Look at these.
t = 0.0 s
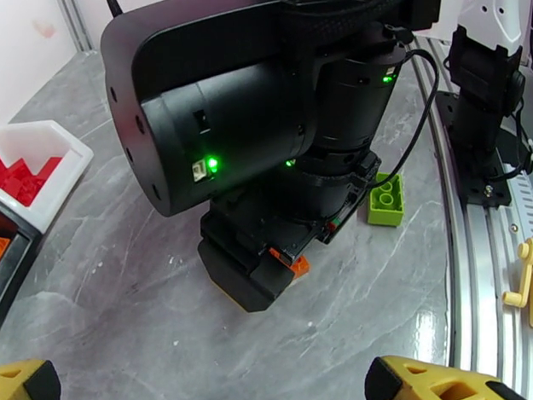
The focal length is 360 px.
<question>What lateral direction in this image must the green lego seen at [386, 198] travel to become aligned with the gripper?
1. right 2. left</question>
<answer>2</answer>
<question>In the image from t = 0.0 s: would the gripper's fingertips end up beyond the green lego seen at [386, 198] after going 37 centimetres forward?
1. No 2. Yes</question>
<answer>2</answer>
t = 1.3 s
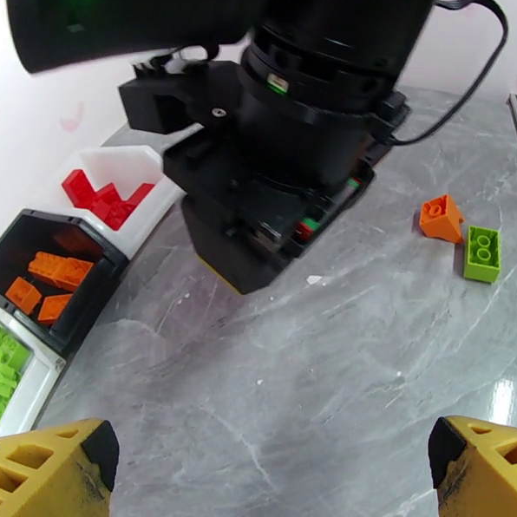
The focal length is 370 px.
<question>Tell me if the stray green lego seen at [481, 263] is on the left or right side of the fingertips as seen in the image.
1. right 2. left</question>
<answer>1</answer>
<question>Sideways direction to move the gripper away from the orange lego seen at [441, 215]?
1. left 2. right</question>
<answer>1</answer>
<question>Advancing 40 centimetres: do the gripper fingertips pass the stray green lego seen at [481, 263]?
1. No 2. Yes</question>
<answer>2</answer>
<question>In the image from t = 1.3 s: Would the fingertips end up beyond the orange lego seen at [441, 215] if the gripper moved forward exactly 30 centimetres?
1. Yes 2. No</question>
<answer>1</answer>
